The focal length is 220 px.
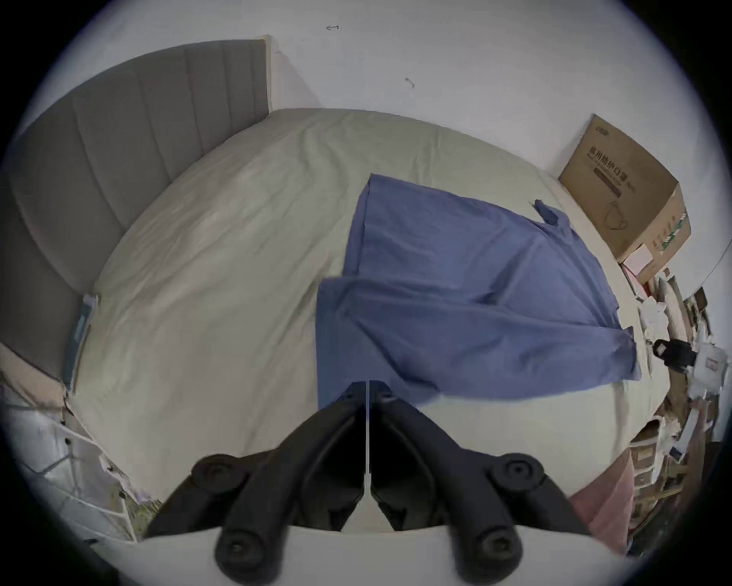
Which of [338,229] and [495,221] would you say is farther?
[495,221]

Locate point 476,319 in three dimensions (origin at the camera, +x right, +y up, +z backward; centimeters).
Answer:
(12.1, -2.8, -21.9)

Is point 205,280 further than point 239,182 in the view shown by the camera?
No

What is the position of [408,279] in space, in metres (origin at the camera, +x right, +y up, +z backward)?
(0.047, 0.017, -0.239)

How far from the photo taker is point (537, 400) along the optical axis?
174 millimetres

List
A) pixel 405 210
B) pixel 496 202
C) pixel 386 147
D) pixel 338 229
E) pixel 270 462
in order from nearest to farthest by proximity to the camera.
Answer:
pixel 270 462 < pixel 338 229 < pixel 405 210 < pixel 496 202 < pixel 386 147

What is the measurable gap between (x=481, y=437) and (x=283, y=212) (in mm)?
354

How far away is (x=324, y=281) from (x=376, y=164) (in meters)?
0.302

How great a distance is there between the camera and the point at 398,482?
0.212ft

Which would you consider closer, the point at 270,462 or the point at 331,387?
the point at 270,462

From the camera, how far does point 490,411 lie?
16.7 centimetres

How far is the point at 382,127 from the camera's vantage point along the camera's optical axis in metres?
0.550

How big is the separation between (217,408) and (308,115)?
2.901 feet

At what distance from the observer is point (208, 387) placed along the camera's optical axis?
150mm

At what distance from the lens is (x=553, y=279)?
0.947 ft

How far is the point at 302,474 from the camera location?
4.5cm

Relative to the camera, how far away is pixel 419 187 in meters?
0.353

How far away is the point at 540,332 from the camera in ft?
0.722

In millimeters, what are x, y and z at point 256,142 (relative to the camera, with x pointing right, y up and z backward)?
(-286, 396, -429)

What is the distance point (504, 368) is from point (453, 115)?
3.259 ft

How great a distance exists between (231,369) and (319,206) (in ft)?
0.779

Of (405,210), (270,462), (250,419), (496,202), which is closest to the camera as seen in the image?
(270,462)

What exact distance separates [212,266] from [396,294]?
0.721ft
